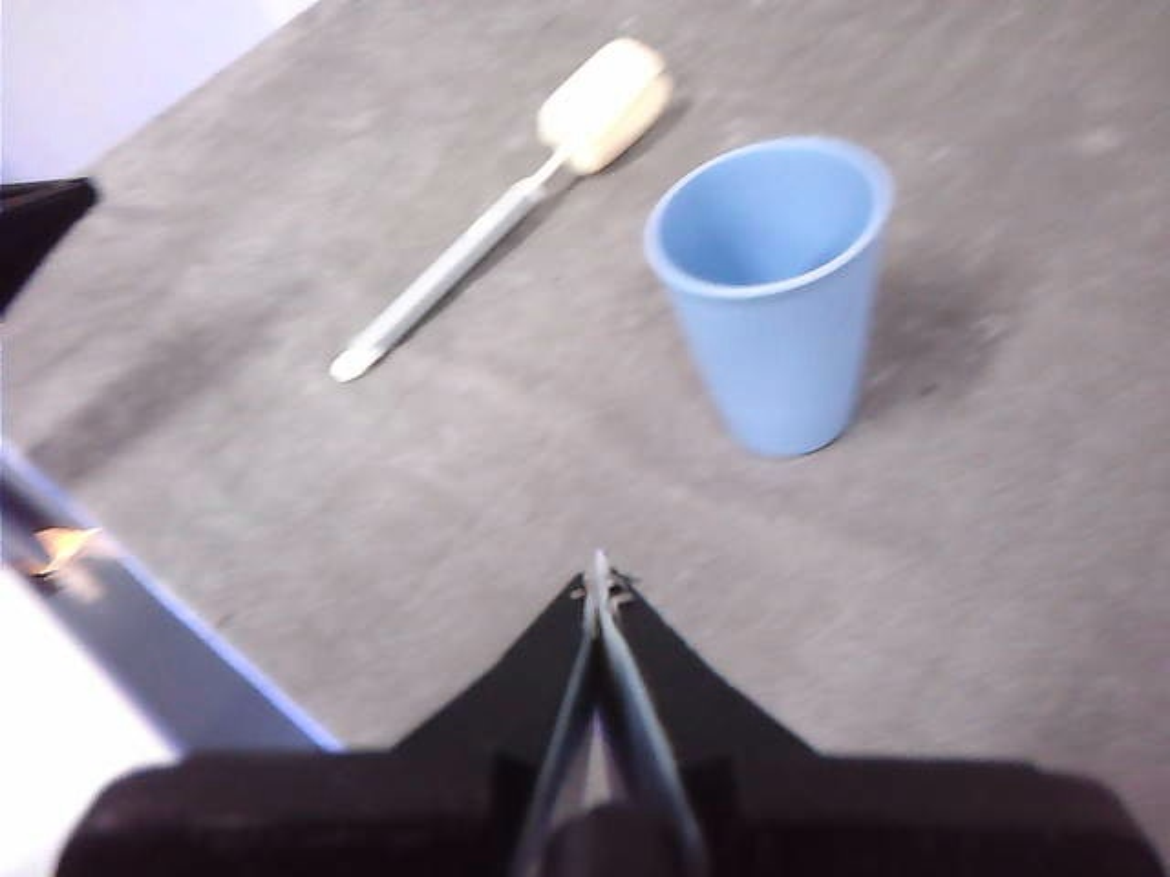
Give me a length estimate for the cup.
That's around 11.8 cm.
The cup is how far from the camera?
33.8 cm or so.
I'm about to grab the cup. How wide is it?
About 8.0 cm, judging by the image.
